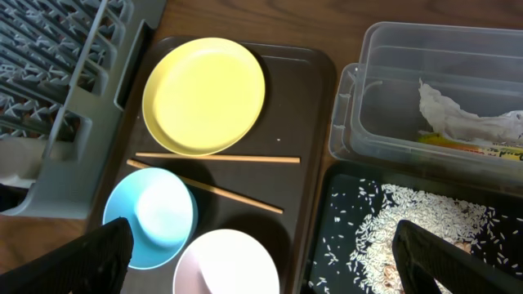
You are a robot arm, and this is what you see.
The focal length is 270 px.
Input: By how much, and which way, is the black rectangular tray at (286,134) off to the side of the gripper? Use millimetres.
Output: 36 millimetres right
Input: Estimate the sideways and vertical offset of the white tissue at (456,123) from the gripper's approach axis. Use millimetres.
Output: 230 millimetres right and 33 millimetres down
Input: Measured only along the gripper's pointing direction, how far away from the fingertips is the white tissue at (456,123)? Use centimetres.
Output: 22.1 centimetres
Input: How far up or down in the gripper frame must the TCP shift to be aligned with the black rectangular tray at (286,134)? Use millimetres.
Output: 67 millimetres down
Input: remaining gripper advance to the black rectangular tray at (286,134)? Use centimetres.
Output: 26.9 centimetres
